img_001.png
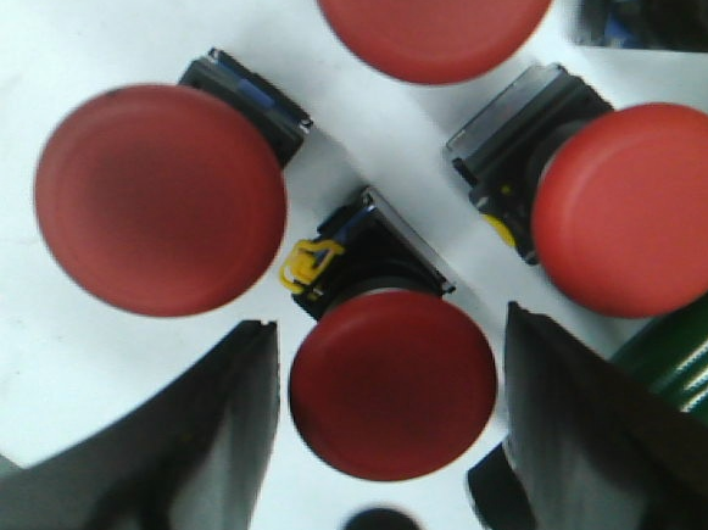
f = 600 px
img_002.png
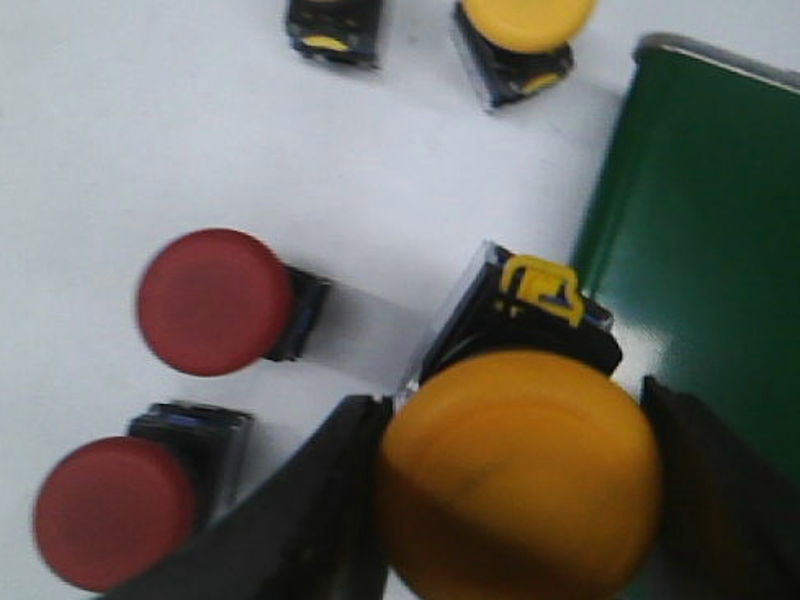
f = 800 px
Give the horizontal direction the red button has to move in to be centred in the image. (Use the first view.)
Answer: Right.
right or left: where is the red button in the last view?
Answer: Left.
